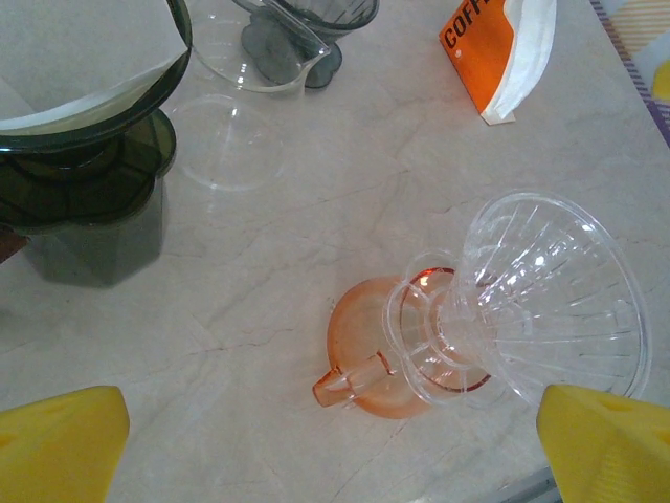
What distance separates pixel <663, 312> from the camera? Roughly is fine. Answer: I'd estimate 46 cm.
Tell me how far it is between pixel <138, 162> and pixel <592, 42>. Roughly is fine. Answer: Roughly 72 cm in a straight line.
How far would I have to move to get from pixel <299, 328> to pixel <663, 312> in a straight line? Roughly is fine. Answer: That's roughly 43 cm.
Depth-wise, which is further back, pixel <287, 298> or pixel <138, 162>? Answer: Pixel <287, 298> is further away.
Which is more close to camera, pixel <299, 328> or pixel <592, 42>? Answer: Going with pixel <299, 328>.
